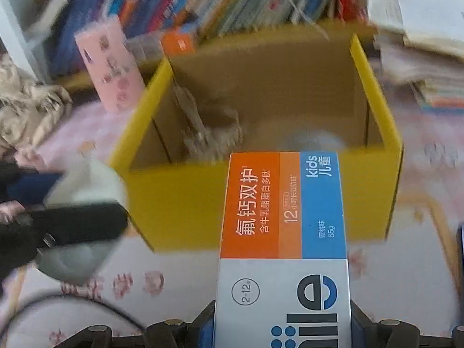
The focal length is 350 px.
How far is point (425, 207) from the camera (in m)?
0.352
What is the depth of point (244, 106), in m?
0.449
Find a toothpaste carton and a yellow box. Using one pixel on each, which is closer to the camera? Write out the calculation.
Toothpaste carton: pixel (282, 318), depth ≈ 11.6 cm
Yellow box: pixel (285, 80), depth ≈ 41.6 cm
Depths: 11.6 < 41.6
Answer: toothpaste carton
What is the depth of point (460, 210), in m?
0.344
